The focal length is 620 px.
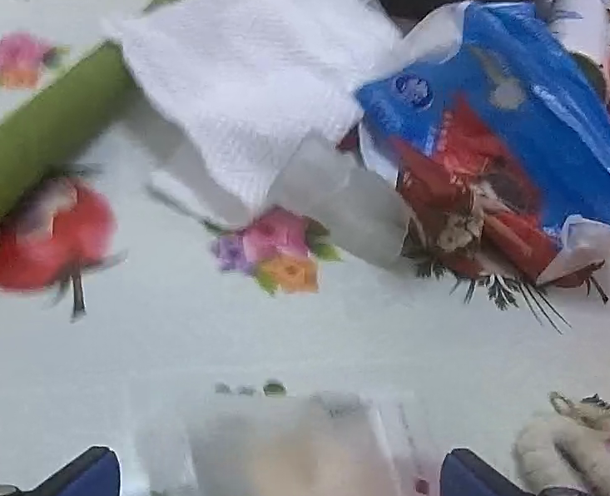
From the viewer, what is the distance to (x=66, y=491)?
0.362ft

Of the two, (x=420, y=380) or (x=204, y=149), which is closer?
(x=420, y=380)

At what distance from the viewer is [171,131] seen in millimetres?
297

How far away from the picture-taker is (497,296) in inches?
11.03

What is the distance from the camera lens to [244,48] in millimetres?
310

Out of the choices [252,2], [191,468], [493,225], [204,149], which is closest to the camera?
[191,468]

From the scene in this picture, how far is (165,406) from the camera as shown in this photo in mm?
199

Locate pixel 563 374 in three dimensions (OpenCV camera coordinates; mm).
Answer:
(116, 54, 258)

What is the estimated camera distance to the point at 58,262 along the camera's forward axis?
227 mm

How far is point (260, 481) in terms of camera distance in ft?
0.618

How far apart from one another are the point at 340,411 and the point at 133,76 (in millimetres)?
190

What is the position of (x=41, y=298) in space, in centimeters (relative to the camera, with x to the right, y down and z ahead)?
(-9.6, 1.7, 21.4)

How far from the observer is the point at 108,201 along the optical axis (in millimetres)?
256

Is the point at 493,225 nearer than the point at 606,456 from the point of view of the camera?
No

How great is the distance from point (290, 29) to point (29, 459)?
9.78 inches

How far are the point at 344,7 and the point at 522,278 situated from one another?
0.209 m

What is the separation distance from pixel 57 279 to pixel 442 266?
0.169m

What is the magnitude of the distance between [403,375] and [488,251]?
9.6cm

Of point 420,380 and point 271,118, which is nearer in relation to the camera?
point 420,380

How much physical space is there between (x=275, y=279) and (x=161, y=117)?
111 mm

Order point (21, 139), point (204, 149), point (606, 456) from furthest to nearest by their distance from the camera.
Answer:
1. point (204, 149)
2. point (21, 139)
3. point (606, 456)

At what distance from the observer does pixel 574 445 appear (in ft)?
0.706

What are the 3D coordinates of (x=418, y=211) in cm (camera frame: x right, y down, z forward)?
(4.9, -1.6, 26.6)
